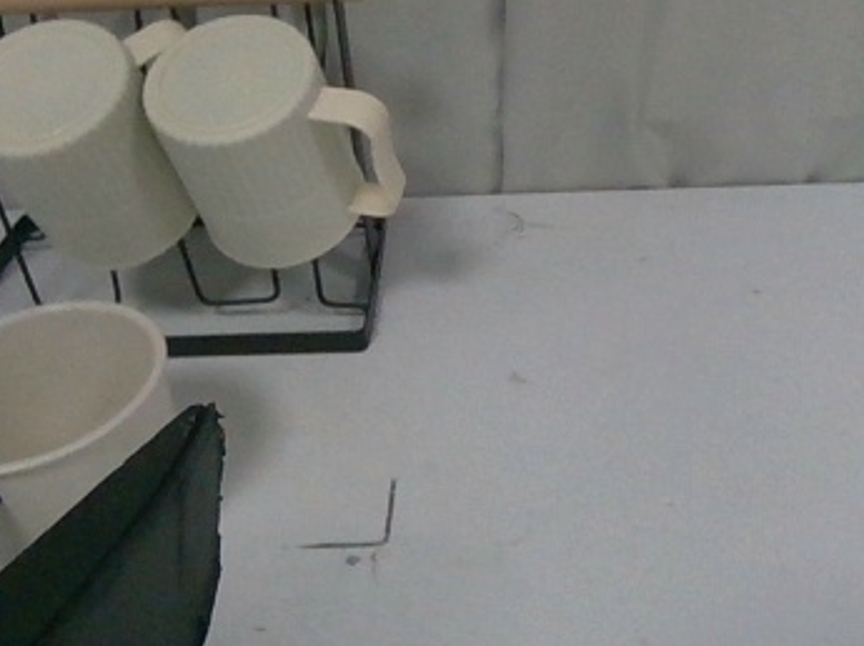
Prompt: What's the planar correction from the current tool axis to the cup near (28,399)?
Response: left by 20.8 cm; down by 21.3 cm

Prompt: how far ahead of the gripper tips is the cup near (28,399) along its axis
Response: 23.6 cm

